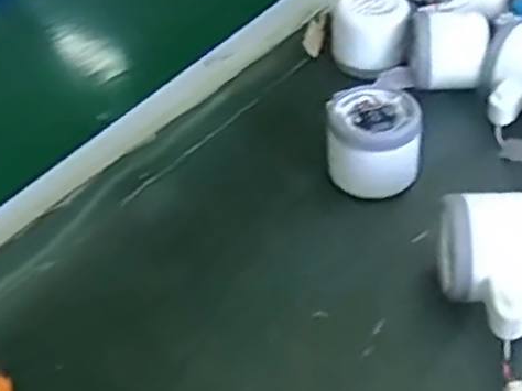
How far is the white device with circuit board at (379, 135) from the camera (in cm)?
50.5
